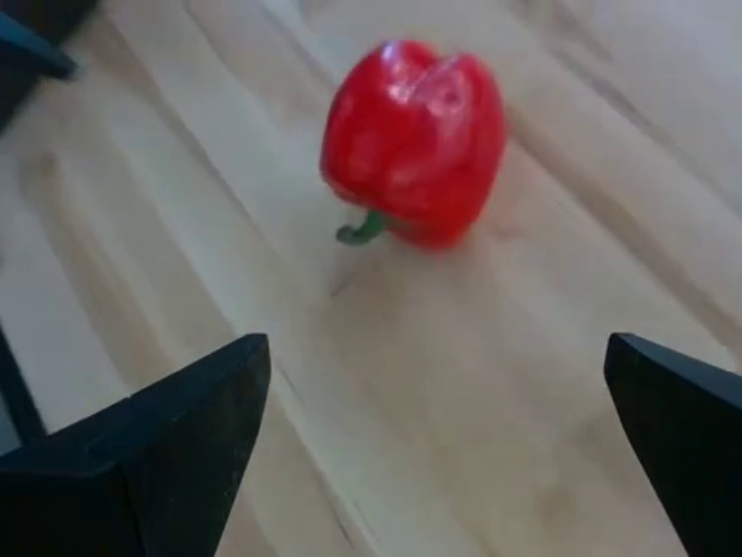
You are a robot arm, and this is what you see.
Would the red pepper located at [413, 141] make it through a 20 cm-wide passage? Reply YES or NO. YES.
